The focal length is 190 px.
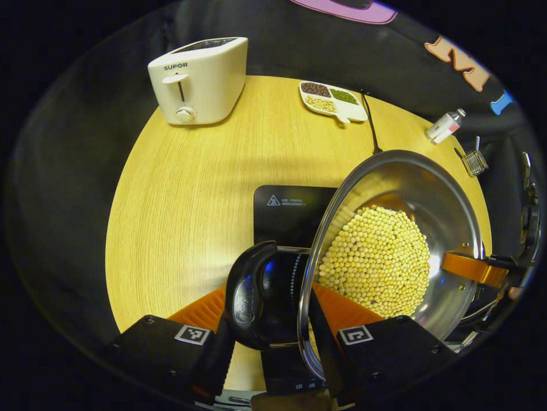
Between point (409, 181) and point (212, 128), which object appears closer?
point (409, 181)

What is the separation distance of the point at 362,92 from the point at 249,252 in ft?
1.71

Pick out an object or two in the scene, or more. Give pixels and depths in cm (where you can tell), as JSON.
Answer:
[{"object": "toaster", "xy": [199, 80]}, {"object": "wooden counter", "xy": [184, 189]}, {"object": "steel pot", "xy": [395, 252], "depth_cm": 16.2}, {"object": "black handle", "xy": [247, 294], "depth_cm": 9.4}, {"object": "induction cooktop", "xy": [289, 209]}]

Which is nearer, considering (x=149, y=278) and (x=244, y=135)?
(x=149, y=278)

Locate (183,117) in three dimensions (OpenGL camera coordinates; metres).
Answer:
(-0.130, 0.145, -0.213)

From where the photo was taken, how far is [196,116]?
22.1 centimetres

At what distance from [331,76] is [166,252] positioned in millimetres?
532

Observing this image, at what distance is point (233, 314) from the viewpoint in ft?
0.29

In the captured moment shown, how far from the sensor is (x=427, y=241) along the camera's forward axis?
170 millimetres

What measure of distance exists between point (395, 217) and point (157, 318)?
23.6 centimetres

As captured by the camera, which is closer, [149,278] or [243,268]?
[243,268]

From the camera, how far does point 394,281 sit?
151 mm

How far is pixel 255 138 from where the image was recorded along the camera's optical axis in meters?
0.26

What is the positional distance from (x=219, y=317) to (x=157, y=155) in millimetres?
253

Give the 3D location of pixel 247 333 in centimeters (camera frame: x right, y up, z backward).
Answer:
(-1.6, -8.4, -8.1)

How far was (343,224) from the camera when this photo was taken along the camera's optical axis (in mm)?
169

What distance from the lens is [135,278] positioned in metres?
0.16

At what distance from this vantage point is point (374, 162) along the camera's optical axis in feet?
0.37
